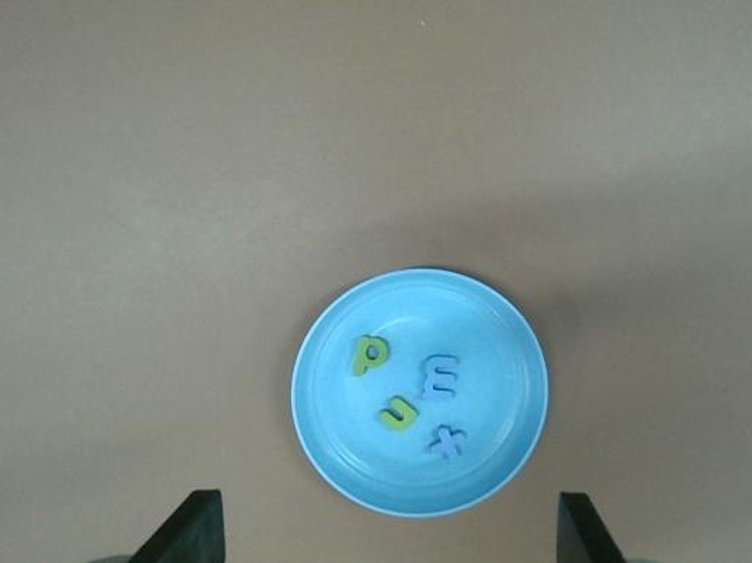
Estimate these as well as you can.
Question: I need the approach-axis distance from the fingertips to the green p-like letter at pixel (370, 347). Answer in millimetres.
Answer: Around 290 mm

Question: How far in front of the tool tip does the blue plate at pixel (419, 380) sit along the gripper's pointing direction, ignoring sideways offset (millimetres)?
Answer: Around 297 mm

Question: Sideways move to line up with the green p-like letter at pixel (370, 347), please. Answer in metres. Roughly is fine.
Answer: Left 0.03 m

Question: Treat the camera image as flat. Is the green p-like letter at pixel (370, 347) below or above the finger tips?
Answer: Above

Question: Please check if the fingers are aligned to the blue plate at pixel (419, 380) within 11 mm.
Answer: No

